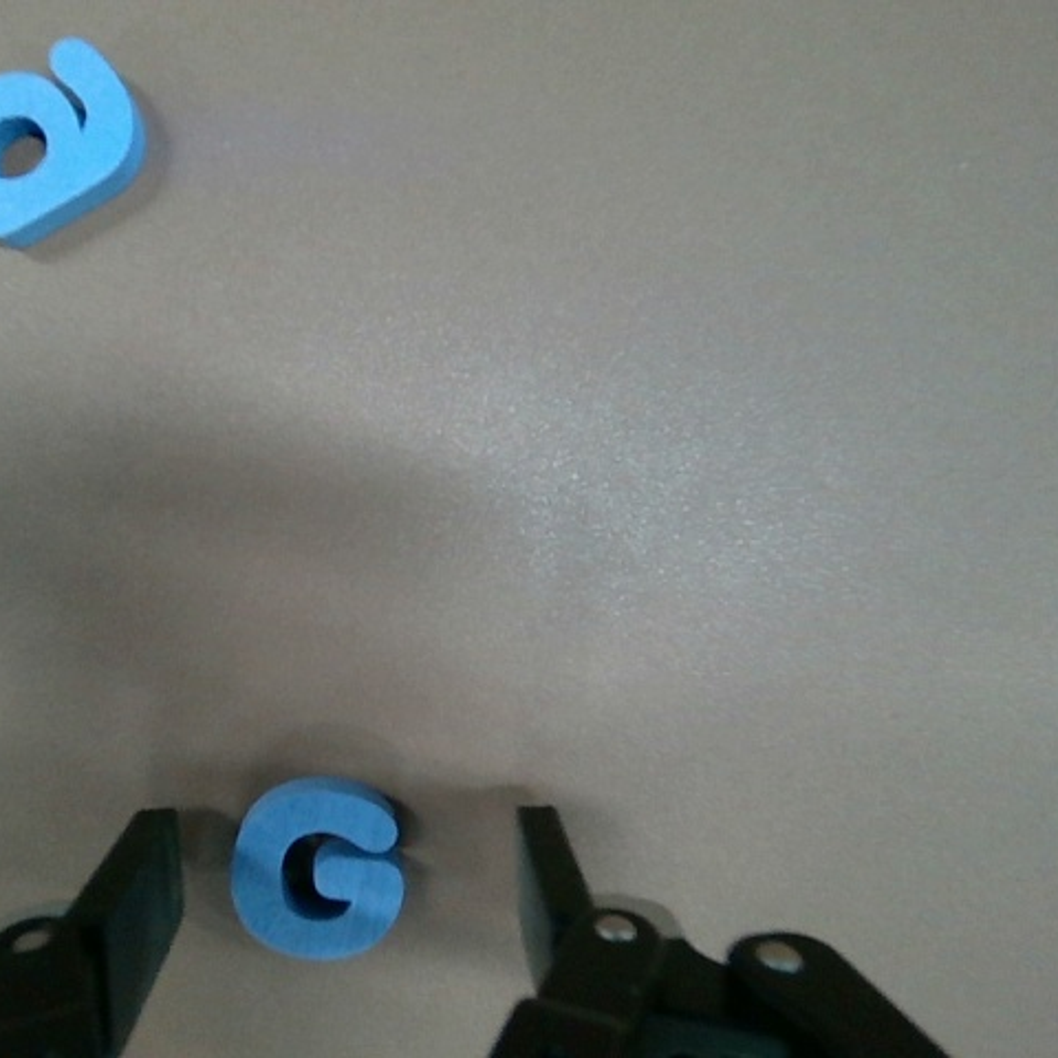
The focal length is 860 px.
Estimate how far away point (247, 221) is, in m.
0.15
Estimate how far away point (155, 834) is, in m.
0.14
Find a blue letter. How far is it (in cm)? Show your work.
Location: (333, 913)
Edge pixels: (317, 779), (317, 959)
Apparent span = 959 - 779 = 180 px
Real span ~ 3.2 cm
Depth = focal length * real span / apparent span = 860 * 3.2 / 180 = 15.3 cm
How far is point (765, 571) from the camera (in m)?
0.16
